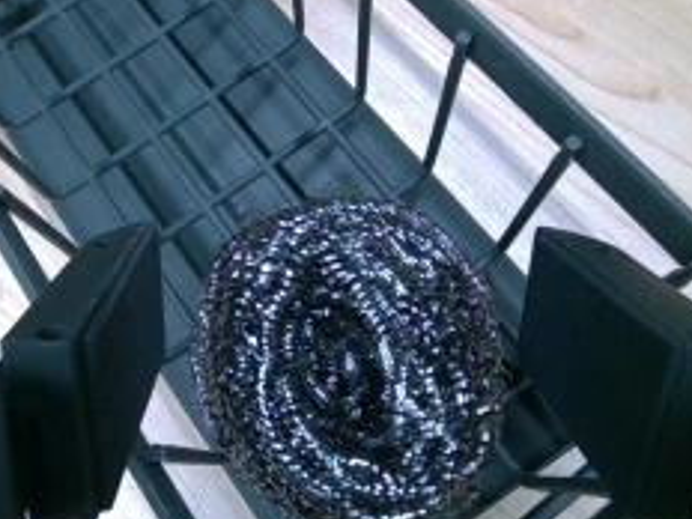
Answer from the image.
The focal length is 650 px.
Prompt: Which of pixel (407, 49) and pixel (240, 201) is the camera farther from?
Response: pixel (407, 49)

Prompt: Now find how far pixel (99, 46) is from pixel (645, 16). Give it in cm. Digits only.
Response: 19.0

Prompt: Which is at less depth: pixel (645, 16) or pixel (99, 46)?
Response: pixel (99, 46)

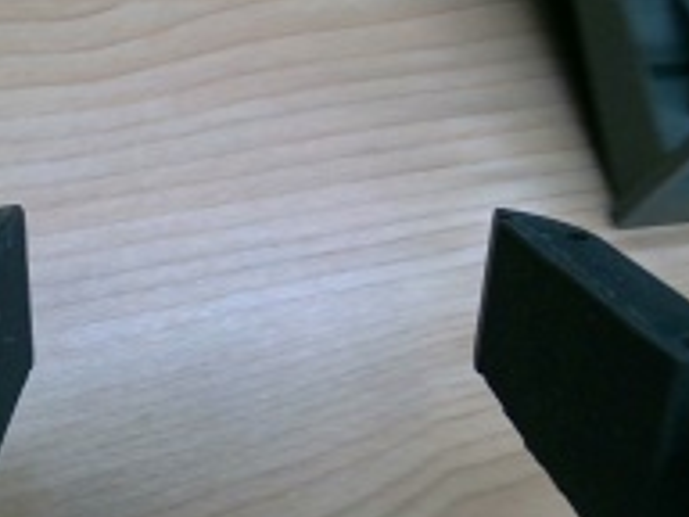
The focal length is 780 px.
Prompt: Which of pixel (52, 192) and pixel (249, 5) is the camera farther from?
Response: pixel (249, 5)

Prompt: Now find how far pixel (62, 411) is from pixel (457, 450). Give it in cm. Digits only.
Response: 7.1

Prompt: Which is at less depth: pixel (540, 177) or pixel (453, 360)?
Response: pixel (453, 360)

